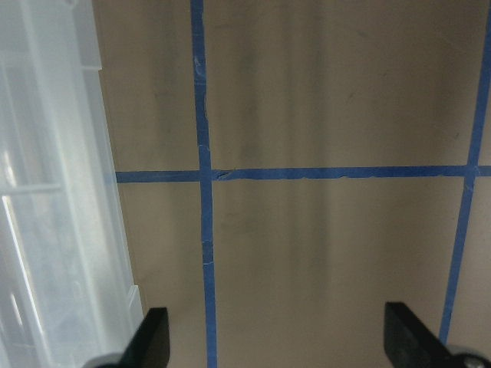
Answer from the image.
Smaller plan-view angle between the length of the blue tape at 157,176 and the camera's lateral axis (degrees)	1°
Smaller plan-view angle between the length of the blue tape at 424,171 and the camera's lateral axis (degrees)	1°
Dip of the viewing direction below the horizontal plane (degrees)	74°
